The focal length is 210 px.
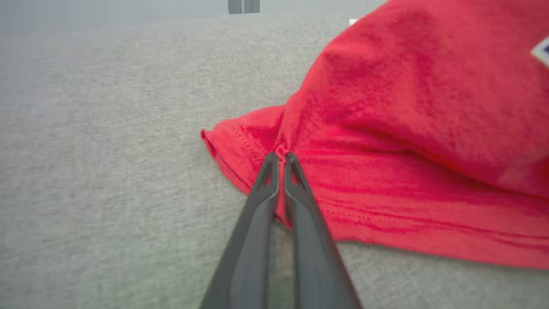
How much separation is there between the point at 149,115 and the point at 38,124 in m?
0.064

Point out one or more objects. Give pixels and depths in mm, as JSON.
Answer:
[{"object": "red cloth", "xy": [407, 107], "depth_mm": 98}]

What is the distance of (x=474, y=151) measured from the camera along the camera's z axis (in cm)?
8.9

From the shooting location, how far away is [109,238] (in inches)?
3.27

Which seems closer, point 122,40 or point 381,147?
point 381,147

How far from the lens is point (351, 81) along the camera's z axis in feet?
0.342

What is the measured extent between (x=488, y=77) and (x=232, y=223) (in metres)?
0.126

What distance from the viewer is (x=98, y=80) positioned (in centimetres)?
14.1

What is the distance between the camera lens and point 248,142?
108 mm

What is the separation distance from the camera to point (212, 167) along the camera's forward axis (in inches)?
4.17

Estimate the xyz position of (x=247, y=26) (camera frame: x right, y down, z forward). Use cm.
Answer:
(-2.7, -12.2, 21.1)

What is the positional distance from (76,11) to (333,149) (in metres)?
0.607

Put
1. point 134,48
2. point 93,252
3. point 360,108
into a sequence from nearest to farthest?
point 93,252 < point 360,108 < point 134,48

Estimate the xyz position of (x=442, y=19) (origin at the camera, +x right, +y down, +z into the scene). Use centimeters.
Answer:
(7.4, -5.6, 8.9)

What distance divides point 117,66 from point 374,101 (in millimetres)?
177

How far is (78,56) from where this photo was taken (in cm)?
16.1

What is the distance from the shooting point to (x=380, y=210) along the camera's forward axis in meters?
0.095

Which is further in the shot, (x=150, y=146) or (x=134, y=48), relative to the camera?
(x=134, y=48)
